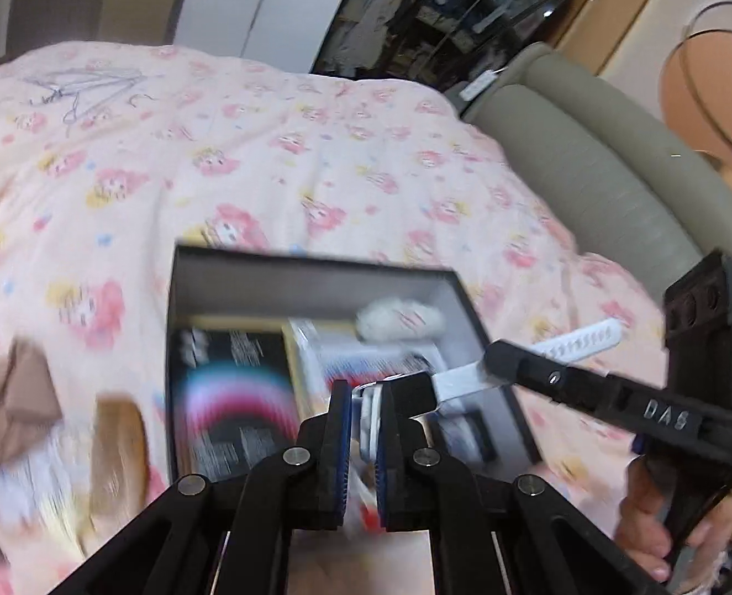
Estimate the camera's range to the spot at column 367, row 370. Answer: 12.7 in
how far is it the spot at column 367, row 370 to the spot at column 539, row 287 Answer: 15.8 in
depth of the spot at column 305, row 68 Answer: 58.5 in
